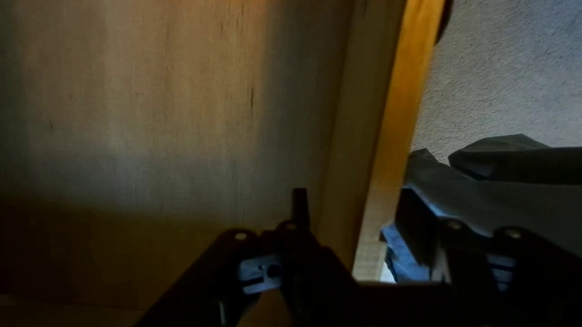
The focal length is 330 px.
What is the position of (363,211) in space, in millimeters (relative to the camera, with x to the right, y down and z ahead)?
(29, 19, 138)

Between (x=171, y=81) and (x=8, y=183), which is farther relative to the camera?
(x=8, y=183)

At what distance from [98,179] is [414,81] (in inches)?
8.93

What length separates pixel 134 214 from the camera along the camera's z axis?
25.4cm

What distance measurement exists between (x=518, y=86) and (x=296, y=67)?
0.81 meters

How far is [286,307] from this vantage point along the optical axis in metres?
0.28

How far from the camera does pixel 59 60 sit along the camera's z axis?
0.720 feet

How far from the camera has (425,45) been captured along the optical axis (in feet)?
0.39

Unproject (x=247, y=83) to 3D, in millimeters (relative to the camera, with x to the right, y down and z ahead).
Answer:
(-31, -55, 223)

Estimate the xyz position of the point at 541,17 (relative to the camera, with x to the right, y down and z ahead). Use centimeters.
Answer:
(56.7, -33.9, 76.2)

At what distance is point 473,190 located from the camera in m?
0.24

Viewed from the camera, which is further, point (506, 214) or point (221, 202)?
point (221, 202)

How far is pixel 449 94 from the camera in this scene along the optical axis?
0.82 metres

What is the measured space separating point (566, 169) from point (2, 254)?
41.6 centimetres

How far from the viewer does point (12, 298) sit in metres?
0.28

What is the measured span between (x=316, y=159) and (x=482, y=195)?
4.55 inches

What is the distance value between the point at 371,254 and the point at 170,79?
169 millimetres

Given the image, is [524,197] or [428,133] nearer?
[524,197]

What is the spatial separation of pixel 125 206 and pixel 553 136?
3.261 ft

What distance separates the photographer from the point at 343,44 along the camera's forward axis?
0.711 ft

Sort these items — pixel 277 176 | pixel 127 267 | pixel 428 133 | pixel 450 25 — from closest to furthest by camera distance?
1. pixel 277 176
2. pixel 127 267
3. pixel 450 25
4. pixel 428 133

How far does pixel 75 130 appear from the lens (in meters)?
0.23

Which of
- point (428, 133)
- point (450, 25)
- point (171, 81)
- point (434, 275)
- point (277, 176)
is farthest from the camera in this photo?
point (428, 133)
